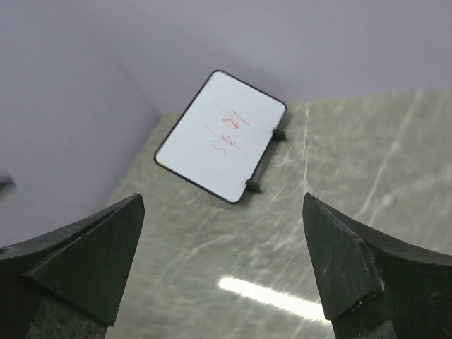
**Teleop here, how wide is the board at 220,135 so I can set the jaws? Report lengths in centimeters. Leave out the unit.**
20.4

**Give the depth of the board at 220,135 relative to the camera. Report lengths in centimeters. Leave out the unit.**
62.5

